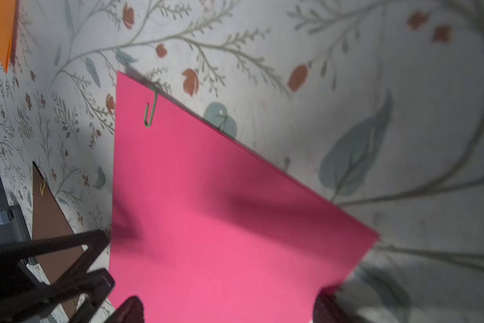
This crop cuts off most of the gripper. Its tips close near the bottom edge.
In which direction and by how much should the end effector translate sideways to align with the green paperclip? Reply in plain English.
Probably 50 mm left.
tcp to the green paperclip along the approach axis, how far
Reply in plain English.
70 mm along the approach axis.
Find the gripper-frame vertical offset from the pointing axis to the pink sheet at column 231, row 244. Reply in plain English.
Move 9 mm up.
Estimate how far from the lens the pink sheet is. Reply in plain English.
Approximately 116 mm.
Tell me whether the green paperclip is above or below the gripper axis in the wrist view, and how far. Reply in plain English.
Just 55 mm up.
